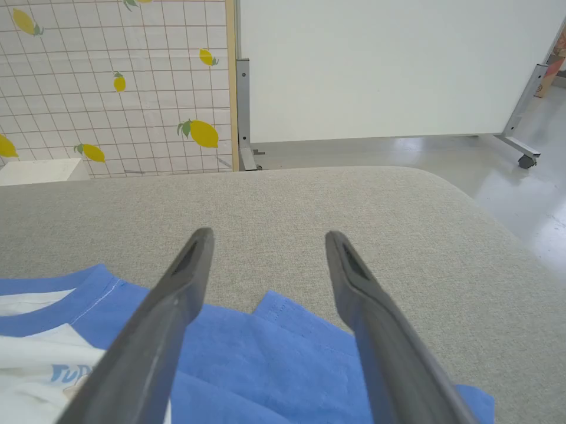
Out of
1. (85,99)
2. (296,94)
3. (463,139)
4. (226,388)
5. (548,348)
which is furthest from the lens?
(463,139)

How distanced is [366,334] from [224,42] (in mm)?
803

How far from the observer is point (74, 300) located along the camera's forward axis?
22.1 centimetres

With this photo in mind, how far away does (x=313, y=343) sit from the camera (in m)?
0.219

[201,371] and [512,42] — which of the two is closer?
[201,371]

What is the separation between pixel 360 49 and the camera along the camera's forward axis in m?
0.966

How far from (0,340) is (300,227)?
273 mm

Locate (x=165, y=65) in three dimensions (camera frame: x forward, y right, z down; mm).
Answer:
(715, -300, -378)

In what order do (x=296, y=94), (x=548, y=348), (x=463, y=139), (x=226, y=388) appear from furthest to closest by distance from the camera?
(x=463, y=139), (x=296, y=94), (x=548, y=348), (x=226, y=388)

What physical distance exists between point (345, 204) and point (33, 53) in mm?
820

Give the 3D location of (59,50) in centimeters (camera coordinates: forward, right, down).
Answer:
(64.1, -54.3, -39.4)

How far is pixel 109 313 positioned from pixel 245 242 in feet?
0.445

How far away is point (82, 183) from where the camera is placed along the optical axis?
363mm

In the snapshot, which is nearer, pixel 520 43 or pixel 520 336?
pixel 520 336

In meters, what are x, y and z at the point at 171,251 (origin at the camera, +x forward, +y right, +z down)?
(0.278, -0.110, 0.039)

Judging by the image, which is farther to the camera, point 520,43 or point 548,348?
point 520,43

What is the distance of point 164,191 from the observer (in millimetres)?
362

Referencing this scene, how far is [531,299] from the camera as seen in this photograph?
28.2 centimetres

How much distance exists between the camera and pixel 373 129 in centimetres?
117.1

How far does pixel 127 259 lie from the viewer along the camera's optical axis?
26.3cm

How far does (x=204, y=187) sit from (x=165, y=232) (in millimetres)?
96

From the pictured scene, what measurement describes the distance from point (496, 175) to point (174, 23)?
1.213m

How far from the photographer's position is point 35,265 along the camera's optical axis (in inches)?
9.71
